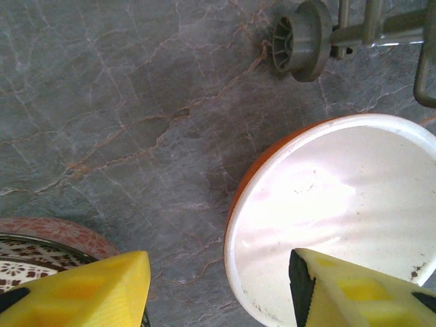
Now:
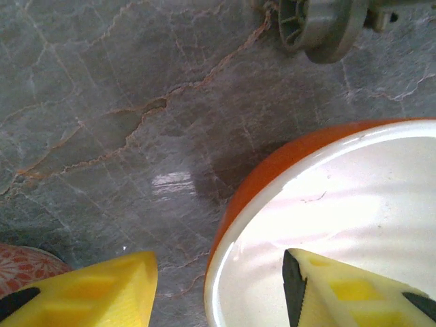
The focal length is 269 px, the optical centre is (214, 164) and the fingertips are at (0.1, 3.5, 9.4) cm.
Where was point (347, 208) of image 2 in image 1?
[331, 198]
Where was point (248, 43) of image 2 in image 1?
[250, 68]
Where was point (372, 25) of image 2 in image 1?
[336, 55]
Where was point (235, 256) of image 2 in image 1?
[242, 244]
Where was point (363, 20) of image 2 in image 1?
[329, 51]
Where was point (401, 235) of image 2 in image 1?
[376, 220]
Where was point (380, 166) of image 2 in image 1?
[353, 161]
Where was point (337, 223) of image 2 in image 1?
[323, 211]
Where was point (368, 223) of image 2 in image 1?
[348, 210]
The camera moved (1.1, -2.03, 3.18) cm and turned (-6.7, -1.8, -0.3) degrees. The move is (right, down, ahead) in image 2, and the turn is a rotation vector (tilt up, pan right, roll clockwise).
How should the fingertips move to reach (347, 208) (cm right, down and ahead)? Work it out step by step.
Match in image 1: (331, 198)
Lens distortion: small
With the camera's turn undone = (331, 198) rotated by (6.7, 1.8, 0.3) degrees = (340, 167)
Shift in y = 167 - 208 = -41 px
Pixels from centre = 167 - 164 = 3 px
Depth = (focal length * move down - pixels from centre * move ahead) / shift = (269 * (-2.03) - 3 * 3.18) / (-41) = (-546.07 - 9.54) / (-41) = -555.61 / (-41) = 13.6 cm
Right of the camera = (x - centre x) * depth / focal length = (347 - 214) * 13.6 / 269 = 6.7 cm
Down from the camera = (y - centre y) * depth / focal length = (208 - 164) * 13.6 / 269 = 2.2 cm
From the fingertips = (right, down, depth) - fingertips = (6.7, 2.2, 13.6) - (0.1, 3.5, 9.4) = (6.6, -1.3, 4.2) cm
Between the fingers? no
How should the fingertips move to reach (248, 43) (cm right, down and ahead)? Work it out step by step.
Match in image 1: (250, 68)
Lens distortion: small
With the camera's turn undone = (250, 68) rotated by (6.7, 1.8, 0.3) degrees = (261, 30)
Shift in x = 261 - 248 = 13 px
Pixels from centre = 261 - 214 = 47 px
Depth = (focal length * move right - pixels from centre * move ahead) / shift = (269 * 1.1 - 47 * 3.18) / 13 = (295.9 - 149.46) / 13 = 146.44 / 13 = 11.3 cm
Right of the camera = (x - centre x) * depth / focal length = (248 - 214) * 11.3 / 269 = 1.4 cm
Down from the camera = (y - centre y) * depth / focal length = (43 - 164) * 11.3 / 269 = -5.1 cm
From the fingertips = (right, down, depth) - fingertips = (1.4, -5.1, 11.3) - (0.1, 3.5, 9.4) = (1.3, -8.6, 1.9) cm
Between the fingers? no
